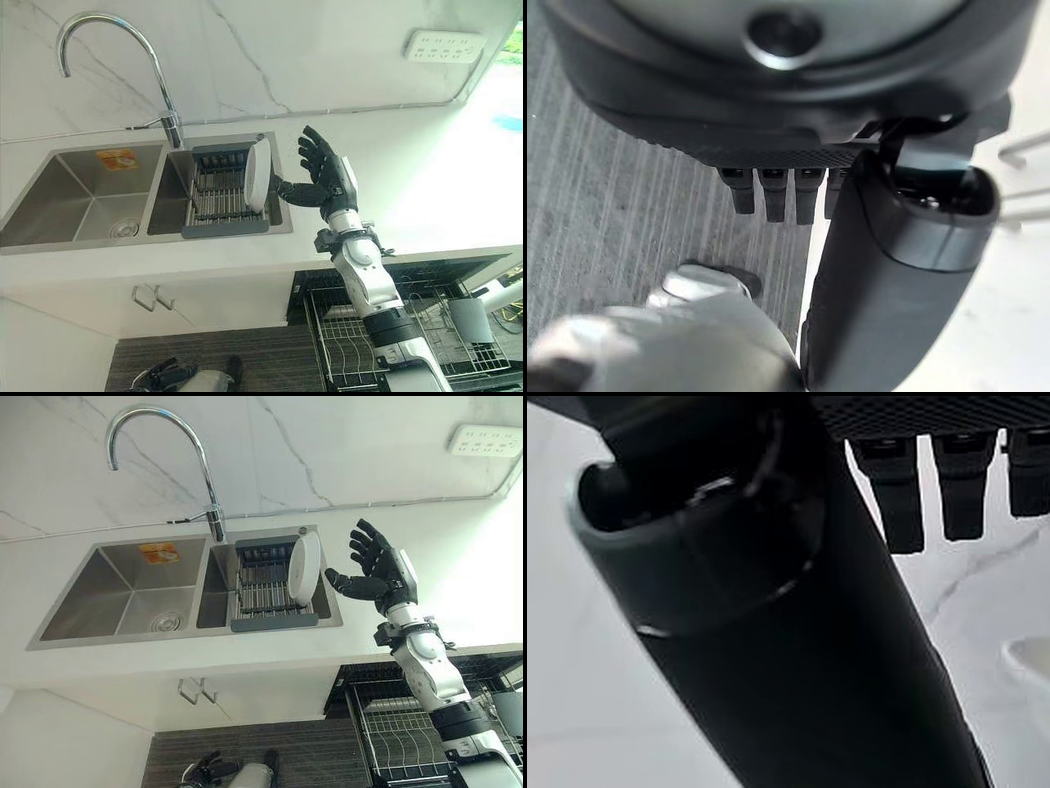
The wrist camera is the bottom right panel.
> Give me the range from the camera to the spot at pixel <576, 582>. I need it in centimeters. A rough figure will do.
~59 centimeters
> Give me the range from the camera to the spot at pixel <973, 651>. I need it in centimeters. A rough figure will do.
~53 centimeters
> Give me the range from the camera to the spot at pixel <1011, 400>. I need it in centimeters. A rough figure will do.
~7 centimeters
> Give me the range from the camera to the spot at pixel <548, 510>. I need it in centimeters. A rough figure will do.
~59 centimeters
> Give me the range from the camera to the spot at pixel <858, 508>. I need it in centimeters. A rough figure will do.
~7 centimeters
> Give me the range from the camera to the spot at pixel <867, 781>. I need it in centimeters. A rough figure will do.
~7 centimeters
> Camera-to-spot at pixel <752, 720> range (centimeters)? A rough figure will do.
~7 centimeters
